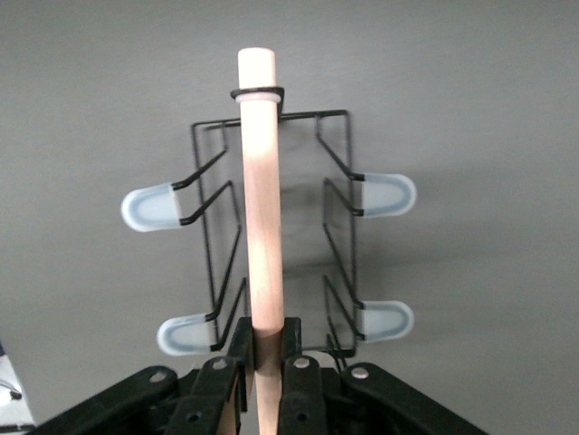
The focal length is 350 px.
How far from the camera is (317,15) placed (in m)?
0.28

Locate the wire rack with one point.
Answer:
(340, 227)

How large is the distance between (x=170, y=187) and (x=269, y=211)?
43 millimetres

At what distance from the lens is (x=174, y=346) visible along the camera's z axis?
151 mm

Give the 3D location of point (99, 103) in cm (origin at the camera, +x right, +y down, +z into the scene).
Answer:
(-17.1, -10.4, 30.7)

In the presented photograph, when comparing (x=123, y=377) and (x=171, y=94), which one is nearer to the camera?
(x=171, y=94)

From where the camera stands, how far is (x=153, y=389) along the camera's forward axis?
0.10m

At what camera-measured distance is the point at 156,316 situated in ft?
1.15

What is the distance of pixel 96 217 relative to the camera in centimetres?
33.1

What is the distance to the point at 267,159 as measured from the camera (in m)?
0.13

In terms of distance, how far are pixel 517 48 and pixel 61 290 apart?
46.8cm

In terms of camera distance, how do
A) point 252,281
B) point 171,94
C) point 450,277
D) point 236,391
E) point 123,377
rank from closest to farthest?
point 236,391 < point 252,281 < point 171,94 < point 450,277 < point 123,377

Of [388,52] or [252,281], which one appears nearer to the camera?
[252,281]

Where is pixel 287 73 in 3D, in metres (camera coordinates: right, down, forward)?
(-0.004, -0.123, 0.293)

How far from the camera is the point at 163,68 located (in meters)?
0.30

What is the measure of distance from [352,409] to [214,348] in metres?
0.07

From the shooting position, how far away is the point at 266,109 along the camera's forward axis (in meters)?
0.13

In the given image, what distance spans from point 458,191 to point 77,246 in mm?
360
